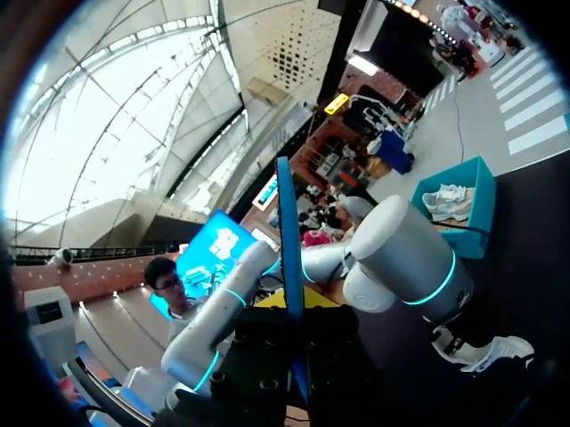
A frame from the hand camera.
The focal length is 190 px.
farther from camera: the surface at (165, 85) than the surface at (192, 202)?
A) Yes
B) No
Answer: B
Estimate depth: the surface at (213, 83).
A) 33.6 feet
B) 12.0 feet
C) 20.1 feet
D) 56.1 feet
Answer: B
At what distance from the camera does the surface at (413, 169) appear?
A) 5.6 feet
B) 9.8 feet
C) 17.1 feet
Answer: B
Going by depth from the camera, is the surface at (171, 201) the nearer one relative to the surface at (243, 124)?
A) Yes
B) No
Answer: A
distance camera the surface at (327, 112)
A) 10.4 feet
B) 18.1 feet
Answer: B
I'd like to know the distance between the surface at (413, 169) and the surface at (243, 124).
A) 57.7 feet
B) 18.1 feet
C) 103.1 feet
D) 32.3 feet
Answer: B
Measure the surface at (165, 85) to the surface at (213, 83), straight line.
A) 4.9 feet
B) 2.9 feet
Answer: A
